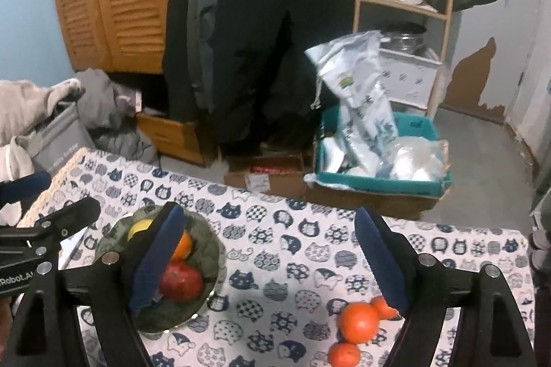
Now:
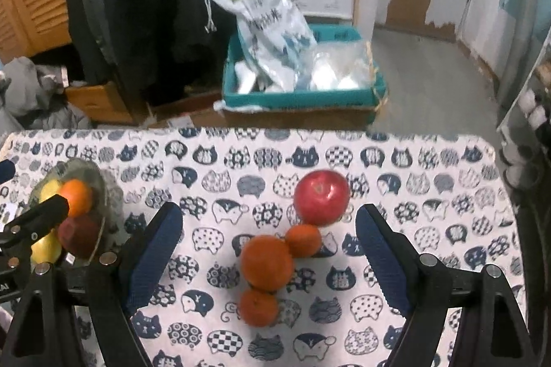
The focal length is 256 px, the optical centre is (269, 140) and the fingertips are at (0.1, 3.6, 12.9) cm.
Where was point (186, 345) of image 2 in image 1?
out of view
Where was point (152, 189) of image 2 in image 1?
[261, 252]
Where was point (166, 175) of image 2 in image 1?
[275, 241]
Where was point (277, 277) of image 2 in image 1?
[365, 333]
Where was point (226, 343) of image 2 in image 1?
out of view
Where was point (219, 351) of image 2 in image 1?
out of view
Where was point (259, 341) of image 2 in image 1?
out of view
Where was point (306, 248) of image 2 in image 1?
[388, 313]
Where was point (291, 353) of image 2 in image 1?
out of view
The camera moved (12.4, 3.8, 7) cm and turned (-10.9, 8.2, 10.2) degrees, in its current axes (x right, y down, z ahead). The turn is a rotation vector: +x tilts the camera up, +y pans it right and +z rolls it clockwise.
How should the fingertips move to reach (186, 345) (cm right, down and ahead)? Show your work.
Same point in image 1: out of view, so can't triangulate
Estimated depth ≈ 21.5 cm
Right of the camera ≈ -9.7 cm
Down from the camera ≈ 23.9 cm
Offset = (right, down, depth) - fingertips = (-9.7, 23.9, 21.5) - (0.1, 3.6, 12.9) = (-9.8, 20.3, 8.6) cm
Between the fingers? no
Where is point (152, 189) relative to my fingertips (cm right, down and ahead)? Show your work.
Same point in image 1: (261, 252)
Lens distortion: too large to triangulate
Estimated depth ≈ 33.5 cm
Right of the camera ≈ -16.8 cm
Down from the camera ≈ 7.1 cm
Offset = (right, down, depth) - fingertips = (-16.8, 7.1, 33.5) - (0.1, 3.6, 12.9) = (-16.9, 3.5, 20.6) cm
Between the fingers? no
